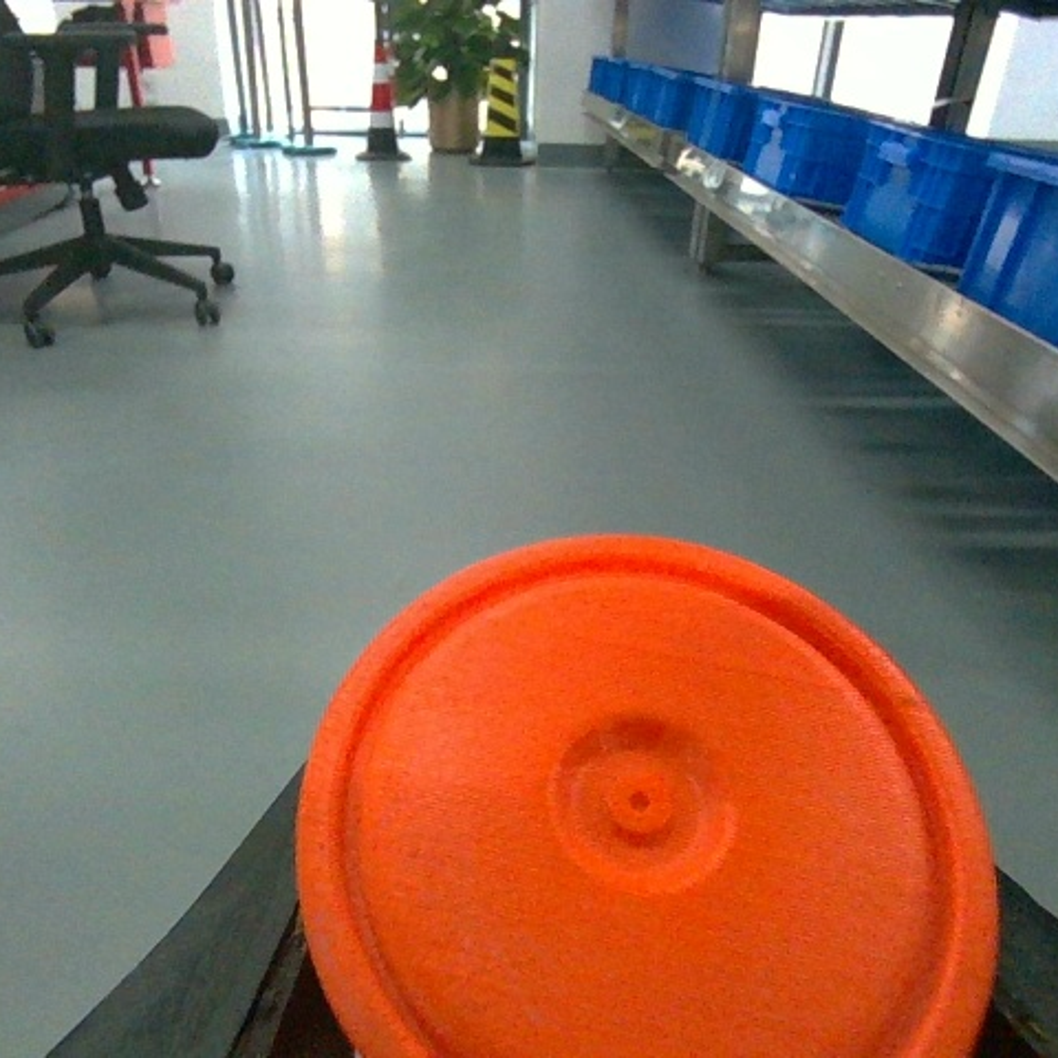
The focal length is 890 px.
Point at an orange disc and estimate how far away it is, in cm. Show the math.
Position in the image: (631, 810)
Edges: (303, 797), (975, 797)
Size in pixels = 975 - 303 = 672 px
Physical size ≈ 5.0 cm
Depth = focal length * physical size / size in pixels = 890 * 5.0 / 672 = 6.6 cm
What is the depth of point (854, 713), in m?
0.066
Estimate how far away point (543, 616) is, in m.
0.067
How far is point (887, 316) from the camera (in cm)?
119.2
